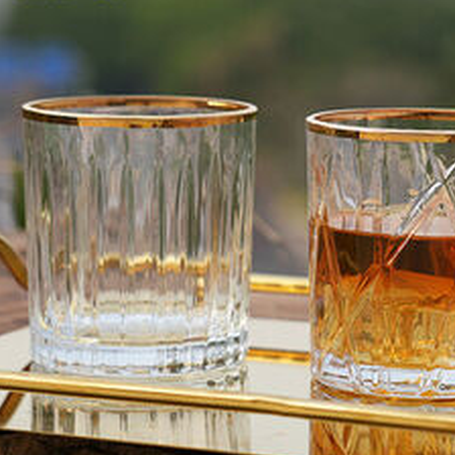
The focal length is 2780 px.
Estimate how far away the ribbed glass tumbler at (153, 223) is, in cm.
93.6
